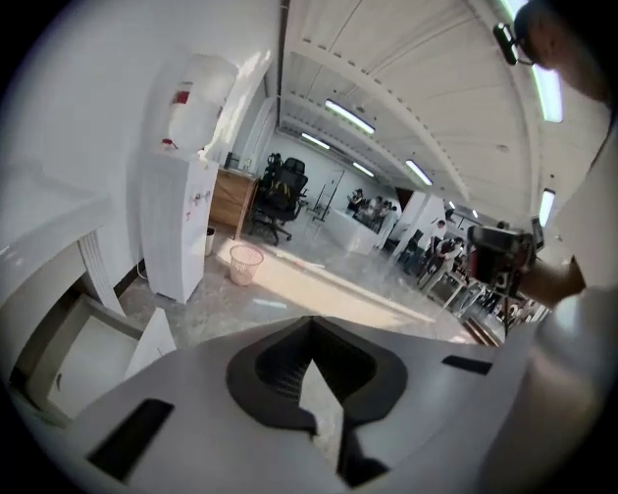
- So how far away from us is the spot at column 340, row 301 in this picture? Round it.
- 152 cm.
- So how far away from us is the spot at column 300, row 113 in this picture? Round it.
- 369 cm.
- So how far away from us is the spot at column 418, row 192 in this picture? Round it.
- 496 cm.
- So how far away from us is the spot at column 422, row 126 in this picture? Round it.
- 188 cm.
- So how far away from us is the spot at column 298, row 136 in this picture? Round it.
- 507 cm.
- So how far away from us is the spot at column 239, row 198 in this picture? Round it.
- 146 cm.
